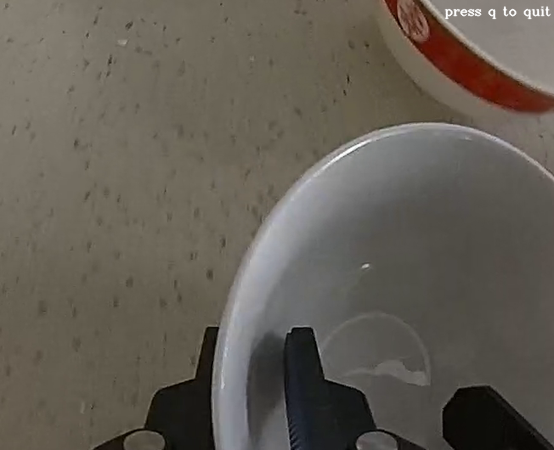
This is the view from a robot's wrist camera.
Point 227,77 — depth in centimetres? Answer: Around 19.0cm.
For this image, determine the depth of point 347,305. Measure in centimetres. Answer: Around 14.1cm.
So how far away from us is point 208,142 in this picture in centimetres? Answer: Around 18.0cm.
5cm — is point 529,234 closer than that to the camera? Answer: No.
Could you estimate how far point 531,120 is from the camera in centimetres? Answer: Around 22.4cm.
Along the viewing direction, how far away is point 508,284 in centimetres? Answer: Around 12.2cm.
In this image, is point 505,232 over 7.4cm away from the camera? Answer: Yes.
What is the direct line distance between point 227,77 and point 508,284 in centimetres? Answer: Around 12.4cm.
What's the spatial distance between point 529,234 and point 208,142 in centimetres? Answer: Around 11.0cm.
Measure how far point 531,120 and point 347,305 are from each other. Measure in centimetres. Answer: Around 14.9cm.
